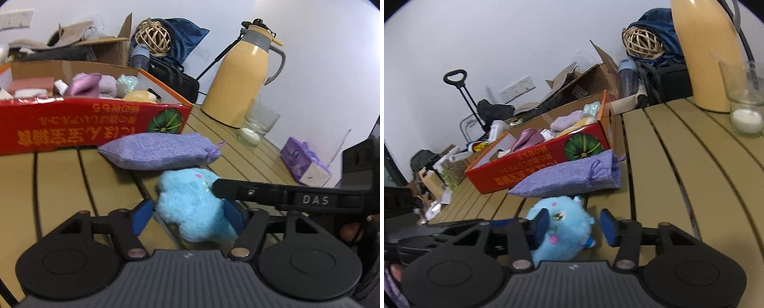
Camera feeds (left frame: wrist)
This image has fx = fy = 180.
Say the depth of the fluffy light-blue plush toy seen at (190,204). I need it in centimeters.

14.9 cm

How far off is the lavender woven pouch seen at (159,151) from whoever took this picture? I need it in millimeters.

173 mm

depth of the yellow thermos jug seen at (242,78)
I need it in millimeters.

418 mm

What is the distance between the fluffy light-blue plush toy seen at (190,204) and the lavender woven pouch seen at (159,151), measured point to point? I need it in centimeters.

6.0 cm

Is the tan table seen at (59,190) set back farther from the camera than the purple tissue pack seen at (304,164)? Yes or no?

no

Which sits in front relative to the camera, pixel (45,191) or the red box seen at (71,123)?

pixel (45,191)

